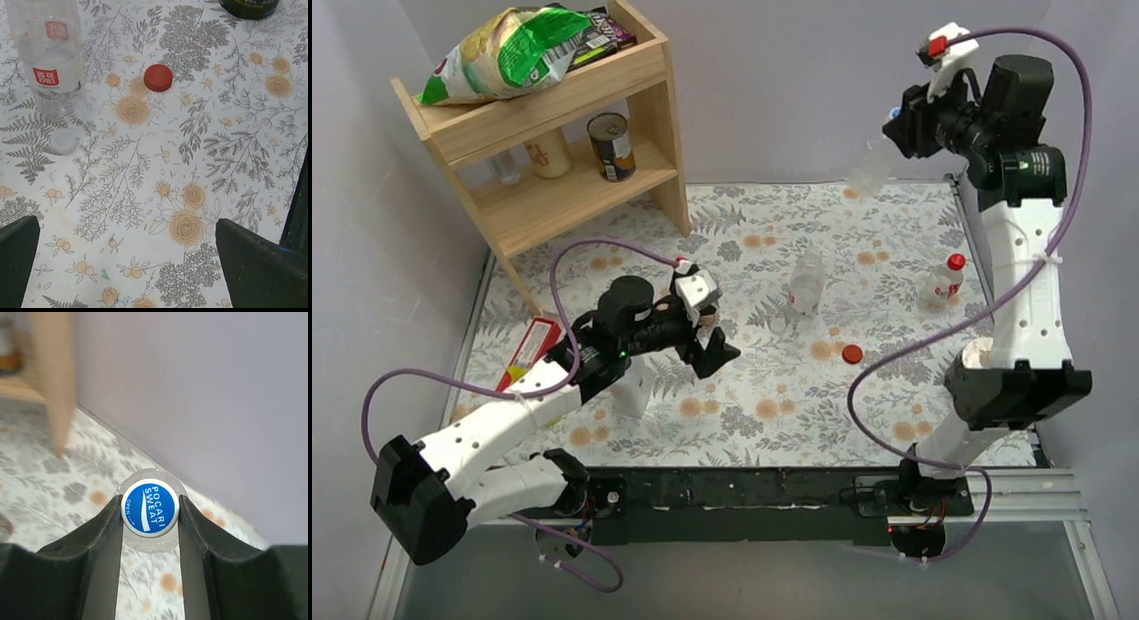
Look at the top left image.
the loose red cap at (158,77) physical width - 3.9 centimetres
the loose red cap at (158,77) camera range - 41.7 centimetres
